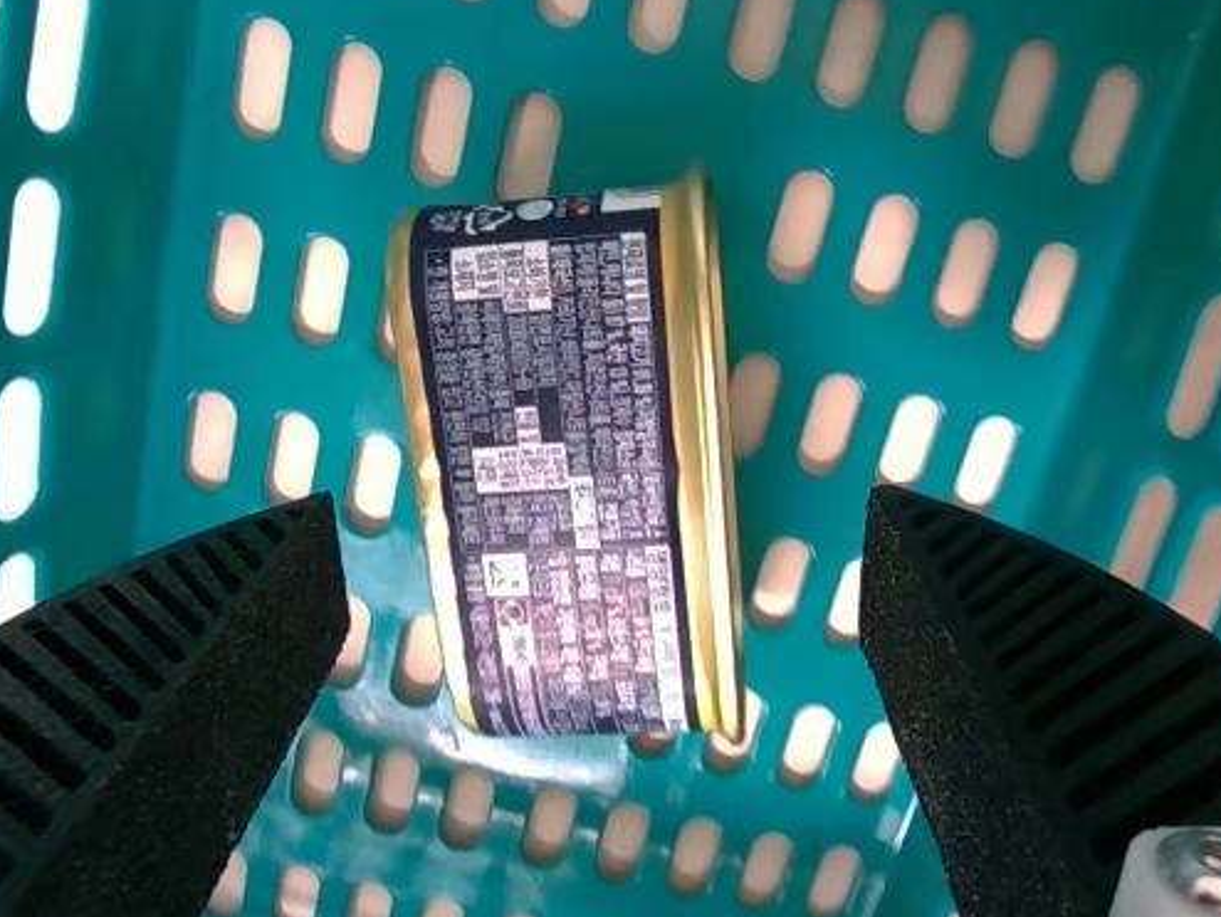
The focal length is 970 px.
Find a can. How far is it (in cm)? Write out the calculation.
Position in the image: (557, 322)
Opposite edges: (547, 199), (587, 732)
Size in the image = √((587 − 547)² + (732 − 199)²) = 534 px
True size ≈ 8.9 cm
Distance = focal length × true size / size in the image = 970 × 8.9 / 534 = 16.2 cm
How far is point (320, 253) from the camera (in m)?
0.197
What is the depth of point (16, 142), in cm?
15.4
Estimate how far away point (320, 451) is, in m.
0.208
